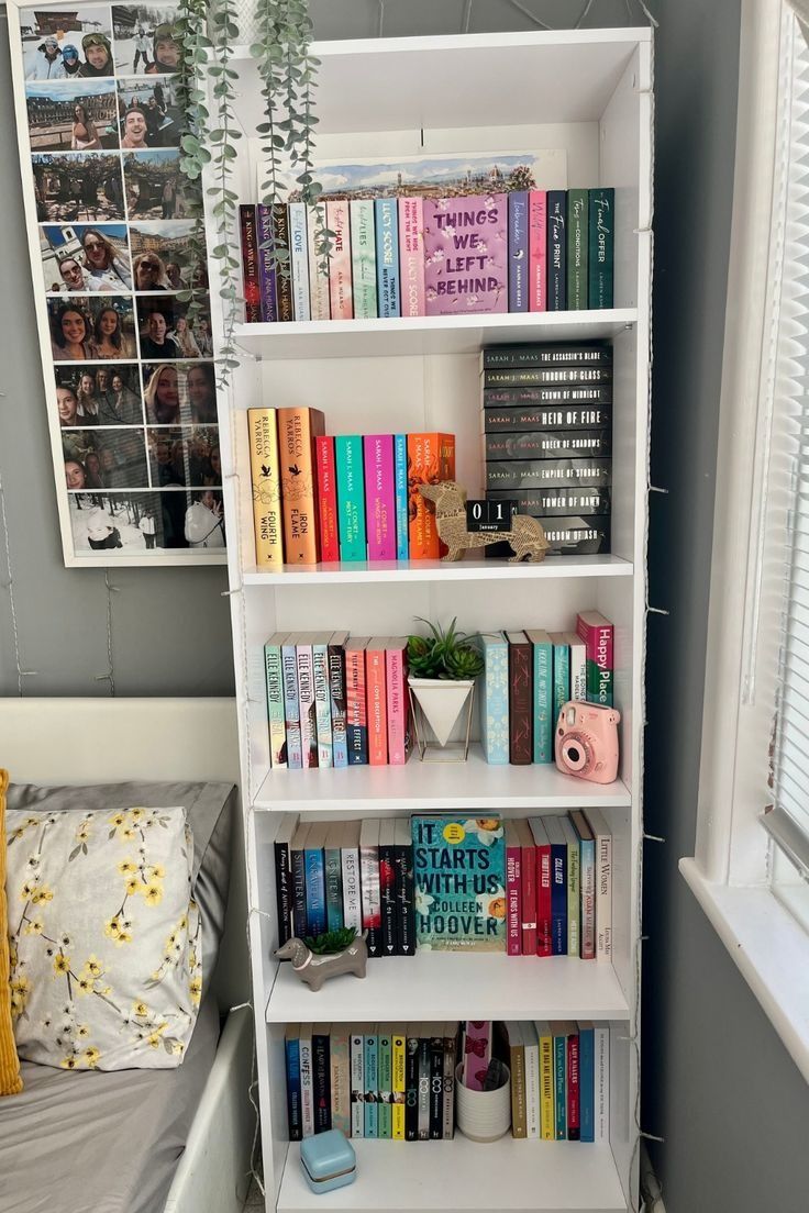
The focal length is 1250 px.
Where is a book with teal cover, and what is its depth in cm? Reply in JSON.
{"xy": [460, 883], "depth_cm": 207.5}
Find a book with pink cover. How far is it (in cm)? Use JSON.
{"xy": [466, 255], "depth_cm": 188.9}
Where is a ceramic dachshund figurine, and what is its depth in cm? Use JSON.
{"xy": [324, 964], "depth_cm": 198.6}
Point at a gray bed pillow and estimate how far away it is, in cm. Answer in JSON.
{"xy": [202, 826], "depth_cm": 205.6}
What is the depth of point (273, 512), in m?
1.94
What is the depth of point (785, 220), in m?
1.50
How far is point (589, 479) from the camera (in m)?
1.96
